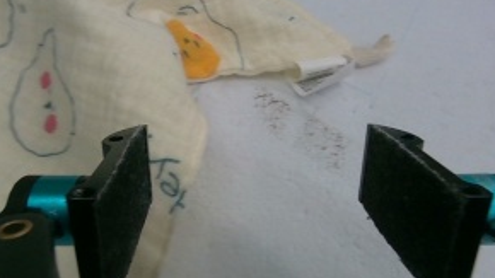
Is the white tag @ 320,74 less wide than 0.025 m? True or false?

true

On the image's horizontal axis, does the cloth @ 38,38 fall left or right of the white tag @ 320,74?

left

